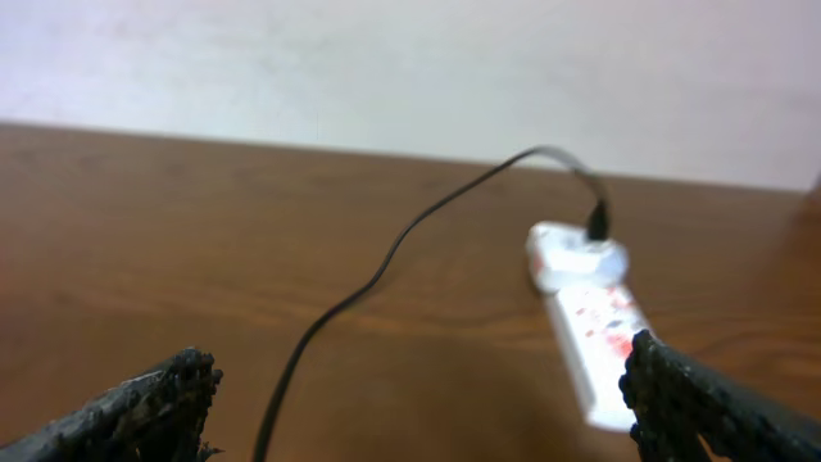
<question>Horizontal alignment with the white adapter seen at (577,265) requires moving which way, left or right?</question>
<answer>right</answer>
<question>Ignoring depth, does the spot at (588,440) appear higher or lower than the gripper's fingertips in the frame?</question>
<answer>lower</answer>
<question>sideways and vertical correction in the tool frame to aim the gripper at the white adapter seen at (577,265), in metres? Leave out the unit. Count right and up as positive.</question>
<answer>0.132, -0.089</answer>
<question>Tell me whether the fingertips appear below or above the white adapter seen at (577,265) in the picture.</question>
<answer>below</answer>
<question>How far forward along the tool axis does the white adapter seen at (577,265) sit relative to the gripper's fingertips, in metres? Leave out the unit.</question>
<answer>0.213</answer>
